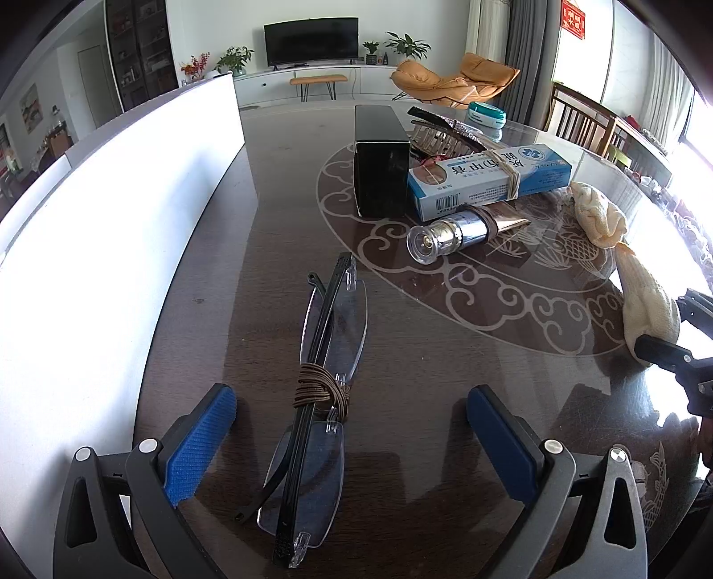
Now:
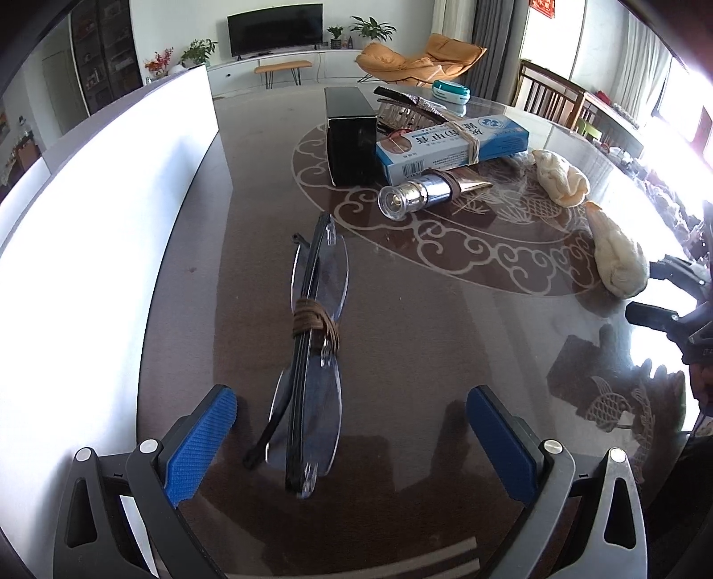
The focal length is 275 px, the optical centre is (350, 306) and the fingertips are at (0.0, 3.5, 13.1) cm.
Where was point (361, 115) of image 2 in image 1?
[392, 139]
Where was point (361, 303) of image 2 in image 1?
[380, 357]
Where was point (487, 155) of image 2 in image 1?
[527, 190]
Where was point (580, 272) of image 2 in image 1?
[614, 325]
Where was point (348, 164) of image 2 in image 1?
[375, 192]
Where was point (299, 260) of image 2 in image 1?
[314, 303]
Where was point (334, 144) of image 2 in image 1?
[361, 170]
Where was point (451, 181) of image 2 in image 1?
[488, 219]
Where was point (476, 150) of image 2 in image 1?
[516, 184]
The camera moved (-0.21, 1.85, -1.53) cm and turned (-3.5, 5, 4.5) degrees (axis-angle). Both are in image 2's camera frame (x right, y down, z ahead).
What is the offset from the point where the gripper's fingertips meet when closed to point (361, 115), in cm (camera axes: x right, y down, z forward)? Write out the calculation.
Same point in image 1: (392, 139)
Lens distortion: too large to triangulate
Depth ≈ 15.3 cm
Right of the camera ≈ 0.8 cm
Down from the camera ≈ -12.9 cm
Offset = (right, down, depth) - fingertips = (0.8, -12.9, 15.3) - (0.0, 3.5, 13.1) = (0.8, -16.4, 2.2) cm
If I closed now, would that point be between the fingertips? no
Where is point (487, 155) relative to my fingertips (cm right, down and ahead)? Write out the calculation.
Same point in image 1: (527, 190)
Lens distortion: too large to triangulate
Depth ≈ 18.7 cm
Right of the camera ≈ 11.7 cm
Down from the camera ≈ -12.8 cm
Offset = (right, down, depth) - fingertips = (11.7, -12.8, 18.7) - (0.0, 3.5, 13.1) = (11.7, -16.3, 5.6) cm
If I closed now, would that point be between the fingertips? no
